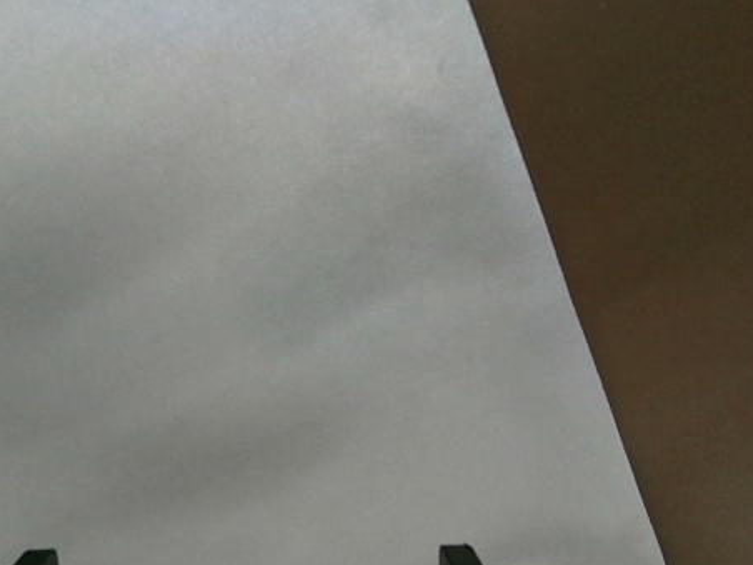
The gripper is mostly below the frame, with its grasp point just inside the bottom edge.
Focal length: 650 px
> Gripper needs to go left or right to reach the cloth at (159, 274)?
left
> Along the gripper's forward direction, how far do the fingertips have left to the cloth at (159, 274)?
around 54 mm
